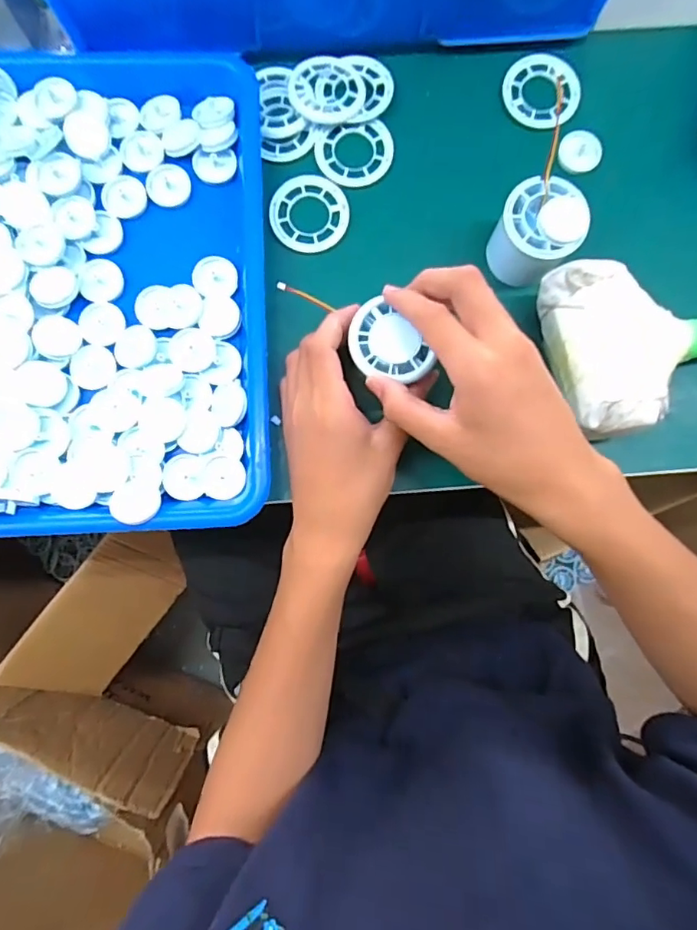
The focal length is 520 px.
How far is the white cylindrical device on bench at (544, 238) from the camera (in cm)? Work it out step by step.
Opposite edges: (535, 176), (535, 284)
Real span ≈ 7.6 cm
Apparent span = 284 - 176 = 108 px
Distance from the camera = focal length * real span / apparent span = 520 * 7.6 / 108 = 36.6 cm
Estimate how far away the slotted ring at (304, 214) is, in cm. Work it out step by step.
Opposite edges: (268, 214), (350, 214)
Real span ≈ 6.0 cm
Apparent span = 350 - 268 = 82 px
Distance from the camera = focal length * real span / apparent span = 520 * 6.0 / 82 = 38.0 cm
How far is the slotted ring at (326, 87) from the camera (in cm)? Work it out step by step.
Opposite edges: (287, 90), (366, 90)
Real span ≈ 5.9 cm
Apparent span = 366 - 287 = 79 px
Distance from the camera = focal length * real span / apparent span = 520 * 5.9 / 79 = 38.8 cm
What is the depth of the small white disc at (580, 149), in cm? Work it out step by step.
Opposite edges: (557, 153), (603, 153)
Real span ≈ 3.4 cm
Apparent span = 603 - 557 = 46 px
Distance from the camera = focal length * real span / apparent span = 520 * 3.4 / 46 = 38.4 cm
